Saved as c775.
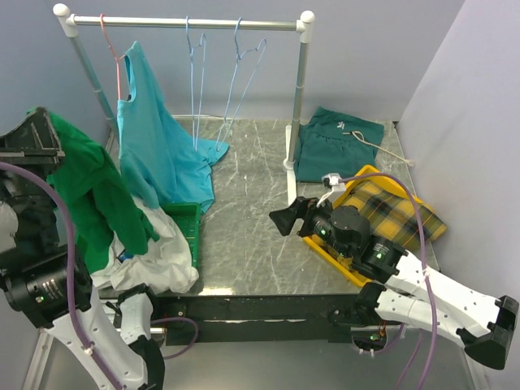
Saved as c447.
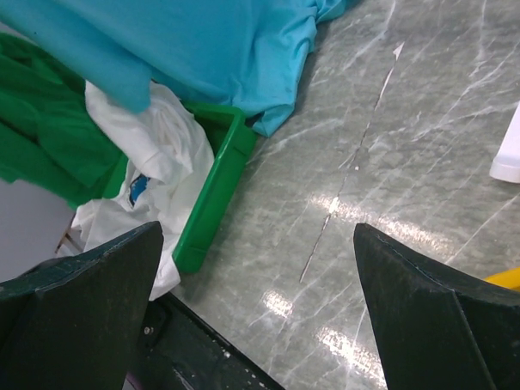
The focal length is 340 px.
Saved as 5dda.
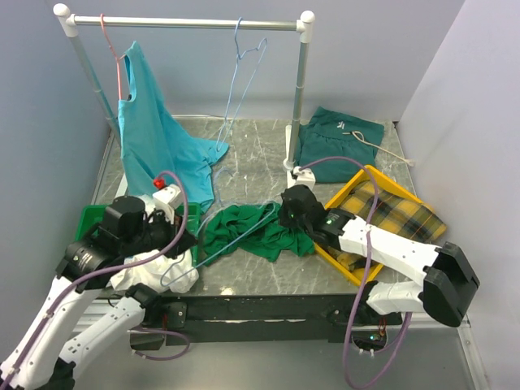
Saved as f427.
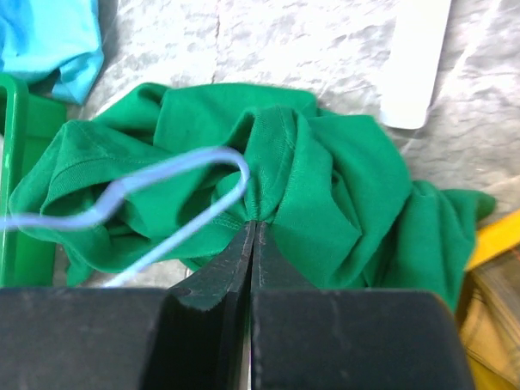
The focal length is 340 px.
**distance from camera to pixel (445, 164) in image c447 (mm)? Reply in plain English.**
Approximately 338 mm.

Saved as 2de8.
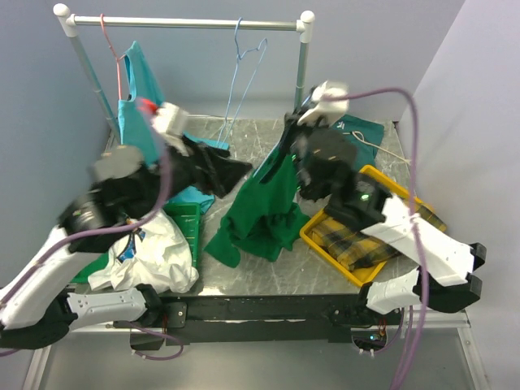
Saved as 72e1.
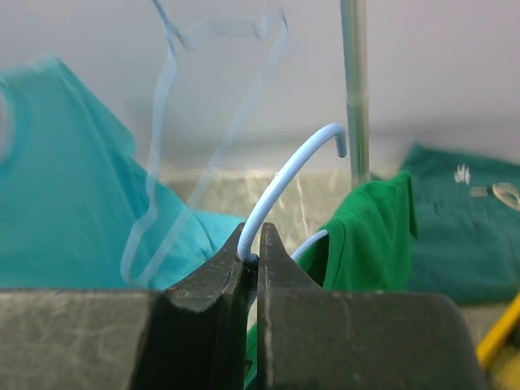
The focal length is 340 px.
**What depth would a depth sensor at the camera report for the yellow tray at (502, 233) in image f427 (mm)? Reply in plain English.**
Estimated at 169 mm.

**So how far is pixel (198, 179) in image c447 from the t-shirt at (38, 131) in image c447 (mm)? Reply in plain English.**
About 332 mm.

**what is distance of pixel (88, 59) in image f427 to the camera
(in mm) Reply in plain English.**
Roughly 310 mm.

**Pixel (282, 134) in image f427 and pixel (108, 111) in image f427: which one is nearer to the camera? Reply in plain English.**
Pixel (282, 134) in image f427 is nearer the lens.

